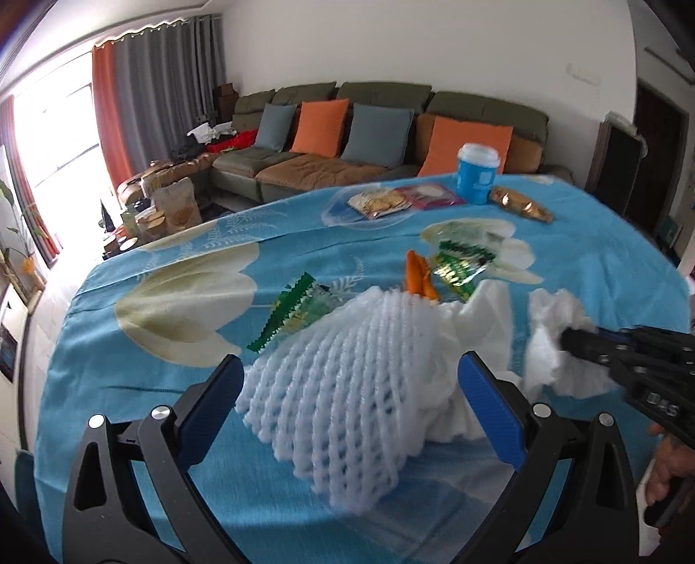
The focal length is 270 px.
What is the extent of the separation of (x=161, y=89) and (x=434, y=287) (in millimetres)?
3893

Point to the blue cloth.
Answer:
[130, 382]

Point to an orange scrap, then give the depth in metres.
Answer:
(418, 277), 0.201 metres

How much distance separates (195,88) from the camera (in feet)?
7.87

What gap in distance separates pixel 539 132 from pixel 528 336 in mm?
1452

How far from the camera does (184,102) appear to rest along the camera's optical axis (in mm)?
2408

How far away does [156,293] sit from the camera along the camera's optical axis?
0.21m

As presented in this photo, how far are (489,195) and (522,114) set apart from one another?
1273 mm

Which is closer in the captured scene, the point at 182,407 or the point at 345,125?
the point at 182,407

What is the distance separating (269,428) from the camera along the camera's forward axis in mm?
109

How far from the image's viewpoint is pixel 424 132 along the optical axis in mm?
1293

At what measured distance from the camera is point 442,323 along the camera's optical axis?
148 mm

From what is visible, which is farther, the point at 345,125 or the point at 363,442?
the point at 345,125

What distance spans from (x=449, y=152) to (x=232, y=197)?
1.64 meters

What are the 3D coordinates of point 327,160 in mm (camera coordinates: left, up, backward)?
(140, 744, -1538)

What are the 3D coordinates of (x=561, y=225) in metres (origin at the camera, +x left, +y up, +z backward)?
(-0.320, 0.084, -0.303)

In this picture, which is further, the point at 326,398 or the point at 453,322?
the point at 453,322

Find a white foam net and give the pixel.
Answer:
[342,382]

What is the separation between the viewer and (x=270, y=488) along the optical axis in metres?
0.10

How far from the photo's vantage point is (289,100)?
1859mm
